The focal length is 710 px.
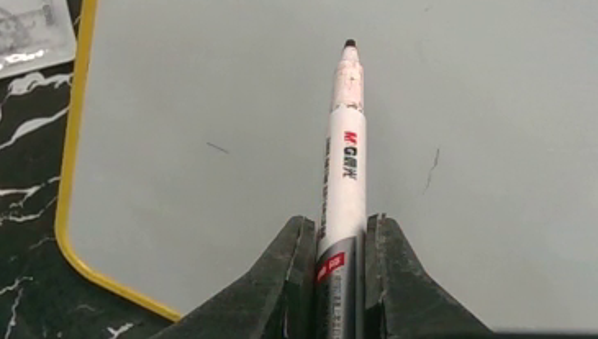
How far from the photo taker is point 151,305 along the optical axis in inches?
14.85

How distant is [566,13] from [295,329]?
16.8 centimetres

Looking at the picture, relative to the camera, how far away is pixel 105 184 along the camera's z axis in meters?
0.342

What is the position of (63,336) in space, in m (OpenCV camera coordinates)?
(-0.121, 0.086, 0.385)

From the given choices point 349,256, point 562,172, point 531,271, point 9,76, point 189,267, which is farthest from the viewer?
point 9,76

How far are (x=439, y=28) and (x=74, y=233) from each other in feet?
0.716

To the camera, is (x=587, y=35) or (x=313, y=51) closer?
(x=587, y=35)

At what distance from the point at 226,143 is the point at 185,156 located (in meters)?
0.023

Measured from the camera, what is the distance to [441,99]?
10.10 inches

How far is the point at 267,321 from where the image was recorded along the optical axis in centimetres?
9.0

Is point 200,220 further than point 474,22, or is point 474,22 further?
point 200,220

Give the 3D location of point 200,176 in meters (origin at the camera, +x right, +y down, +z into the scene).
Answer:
(-0.042, 0.003, 0.318)

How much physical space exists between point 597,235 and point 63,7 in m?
0.345

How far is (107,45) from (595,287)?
0.726 ft

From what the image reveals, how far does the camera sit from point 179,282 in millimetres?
359

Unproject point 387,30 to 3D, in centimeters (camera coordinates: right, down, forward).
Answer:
(3.2, -5.0, 25.1)

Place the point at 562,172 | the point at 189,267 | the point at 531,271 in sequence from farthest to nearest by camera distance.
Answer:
1. the point at 189,267
2. the point at 531,271
3. the point at 562,172

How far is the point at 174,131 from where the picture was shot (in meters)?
0.311

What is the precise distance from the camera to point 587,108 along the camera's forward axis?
0.783ft

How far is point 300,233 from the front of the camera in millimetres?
132

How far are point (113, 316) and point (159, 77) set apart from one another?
0.498ft

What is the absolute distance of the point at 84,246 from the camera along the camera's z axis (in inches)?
14.58
